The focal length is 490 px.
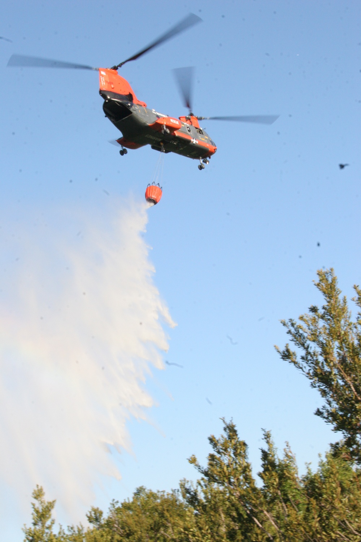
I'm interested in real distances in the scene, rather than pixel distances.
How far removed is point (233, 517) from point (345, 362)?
858 centimetres

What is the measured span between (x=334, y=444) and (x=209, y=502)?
6305 millimetres

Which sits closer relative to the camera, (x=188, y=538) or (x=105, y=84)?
(x=188, y=538)

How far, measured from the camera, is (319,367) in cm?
2383

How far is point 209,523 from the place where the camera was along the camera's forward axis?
21.5 meters

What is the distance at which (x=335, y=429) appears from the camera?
22.5 m

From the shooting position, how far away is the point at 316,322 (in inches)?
966

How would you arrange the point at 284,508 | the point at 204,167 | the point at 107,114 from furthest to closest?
the point at 204,167
the point at 107,114
the point at 284,508

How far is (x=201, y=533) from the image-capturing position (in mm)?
19906

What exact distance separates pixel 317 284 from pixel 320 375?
15.0 feet

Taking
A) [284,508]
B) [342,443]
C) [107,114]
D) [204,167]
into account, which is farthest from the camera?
[204,167]

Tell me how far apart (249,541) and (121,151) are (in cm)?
2116

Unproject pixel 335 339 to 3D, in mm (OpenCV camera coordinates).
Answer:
(7428, 3277, 23562)

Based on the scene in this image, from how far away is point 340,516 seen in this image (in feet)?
55.1

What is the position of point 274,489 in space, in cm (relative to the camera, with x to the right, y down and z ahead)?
(369, 853, 1923)

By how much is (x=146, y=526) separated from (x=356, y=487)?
106 feet

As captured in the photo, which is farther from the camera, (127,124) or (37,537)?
(37,537)

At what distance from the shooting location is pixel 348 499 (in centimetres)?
1766

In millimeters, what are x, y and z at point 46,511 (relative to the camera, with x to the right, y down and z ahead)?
(-10048, 17951, 36750)

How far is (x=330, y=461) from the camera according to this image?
55.5 ft

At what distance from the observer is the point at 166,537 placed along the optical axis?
37.3 m

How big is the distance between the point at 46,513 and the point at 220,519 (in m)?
20.0

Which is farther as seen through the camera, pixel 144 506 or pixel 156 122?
pixel 144 506
